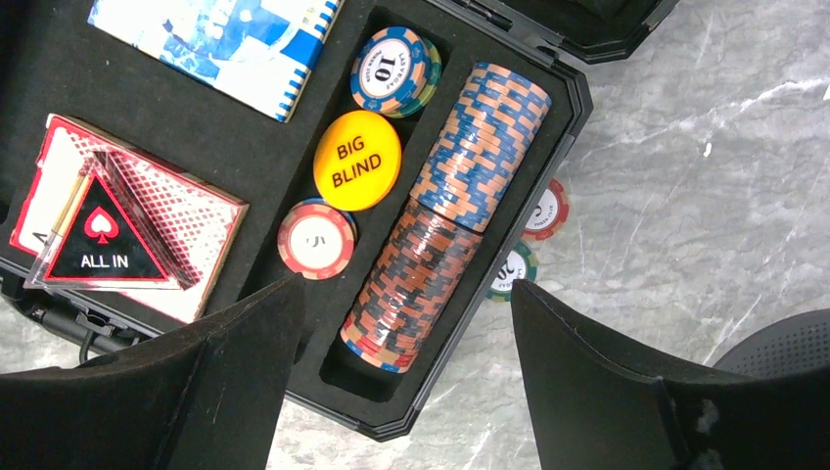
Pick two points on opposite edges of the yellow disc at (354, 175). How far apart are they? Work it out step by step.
True size ≈ 4.8 cm
Edges: (349, 211), (366, 110)
Apparent size = sqrt((366 - 349)^2 + (211 - 110)^2) = 102 px
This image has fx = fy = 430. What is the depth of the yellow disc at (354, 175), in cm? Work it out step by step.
Distance from the camera = focal length * true size / apparent size = 430 * 4.8 / 102 = 20.2 cm
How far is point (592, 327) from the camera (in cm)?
9.7
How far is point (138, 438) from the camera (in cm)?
6.4
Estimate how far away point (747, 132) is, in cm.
24.7
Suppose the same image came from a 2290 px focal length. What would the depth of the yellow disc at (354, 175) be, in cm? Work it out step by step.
Distance from the camera = focal length * true size / apparent size = 2290 * 4.8 / 102 = 107.8 cm
